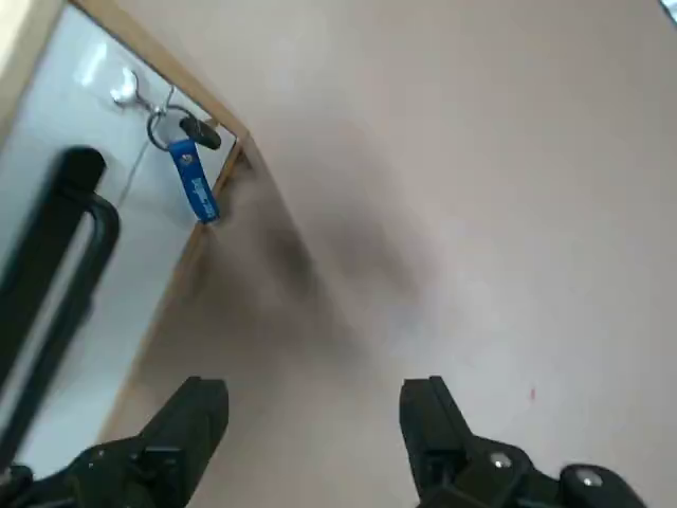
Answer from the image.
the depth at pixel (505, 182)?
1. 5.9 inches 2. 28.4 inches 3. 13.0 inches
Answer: 3
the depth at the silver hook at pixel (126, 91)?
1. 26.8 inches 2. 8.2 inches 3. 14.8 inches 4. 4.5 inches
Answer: 2
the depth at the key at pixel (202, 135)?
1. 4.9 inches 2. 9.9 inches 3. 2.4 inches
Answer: 2
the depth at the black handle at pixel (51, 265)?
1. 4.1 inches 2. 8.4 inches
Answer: 2
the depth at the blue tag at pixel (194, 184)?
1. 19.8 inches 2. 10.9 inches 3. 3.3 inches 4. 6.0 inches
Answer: 2
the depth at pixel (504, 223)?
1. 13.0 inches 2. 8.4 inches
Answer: 1
